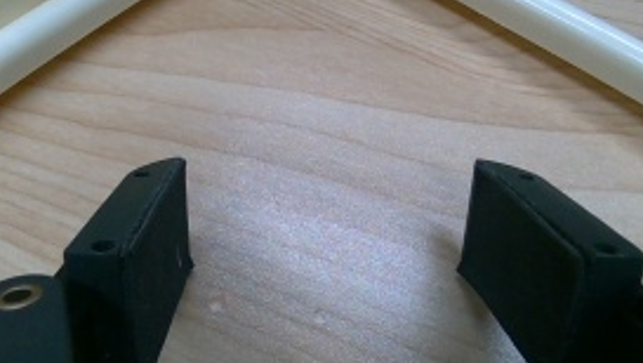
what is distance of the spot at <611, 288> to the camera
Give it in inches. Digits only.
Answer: 2.6
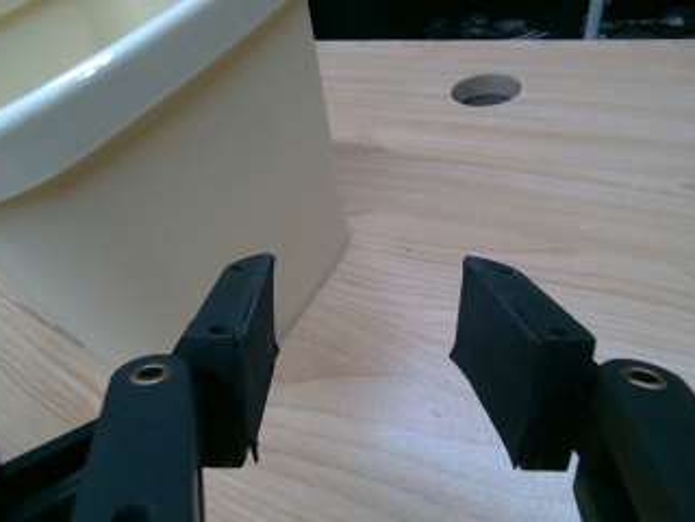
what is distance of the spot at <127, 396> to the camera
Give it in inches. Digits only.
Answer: 2.4
